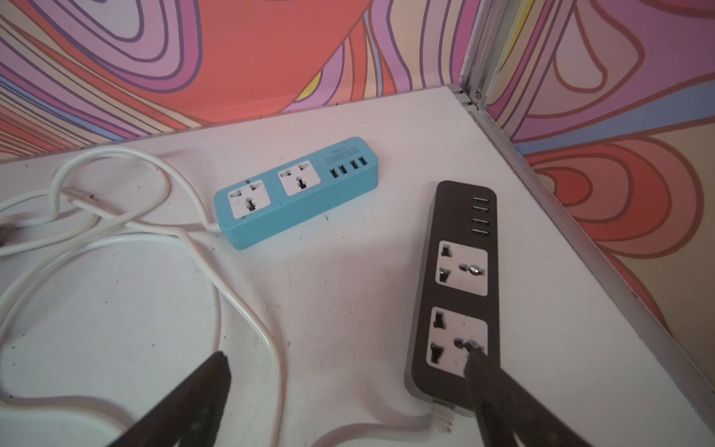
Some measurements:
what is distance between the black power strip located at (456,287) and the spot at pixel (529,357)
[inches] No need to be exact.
3 inches
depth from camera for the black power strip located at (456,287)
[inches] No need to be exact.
7 inches
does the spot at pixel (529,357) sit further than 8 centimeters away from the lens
yes
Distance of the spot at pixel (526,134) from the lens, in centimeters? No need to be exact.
32 centimeters
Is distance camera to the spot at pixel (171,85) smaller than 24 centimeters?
no
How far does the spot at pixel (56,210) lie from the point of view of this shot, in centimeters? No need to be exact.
28 centimeters
